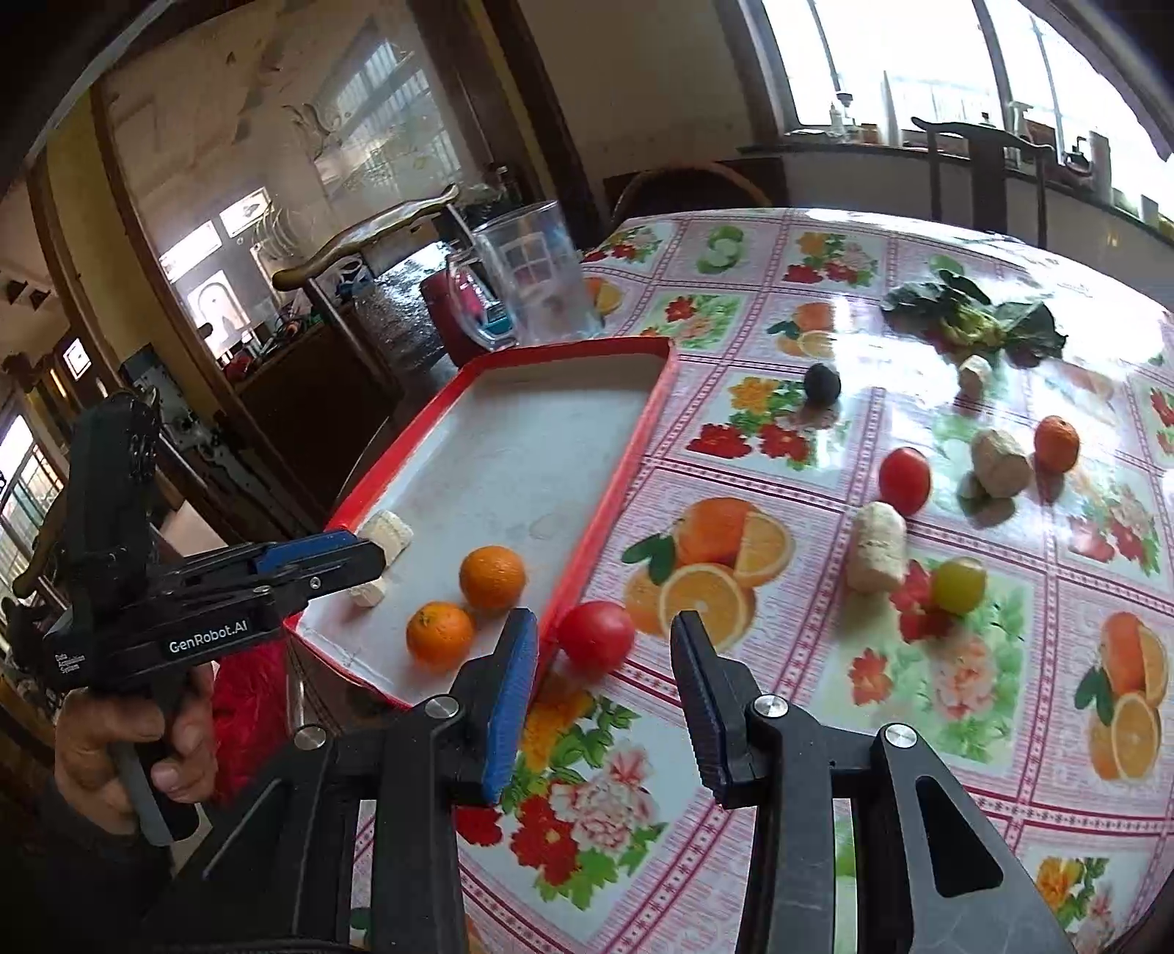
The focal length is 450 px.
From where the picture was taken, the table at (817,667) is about 16.3 centimeters away.
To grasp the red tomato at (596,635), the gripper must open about 3.2 centimeters.
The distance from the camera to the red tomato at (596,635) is 18.1 centimeters.
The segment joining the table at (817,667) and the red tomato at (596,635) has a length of 9.4 centimeters.
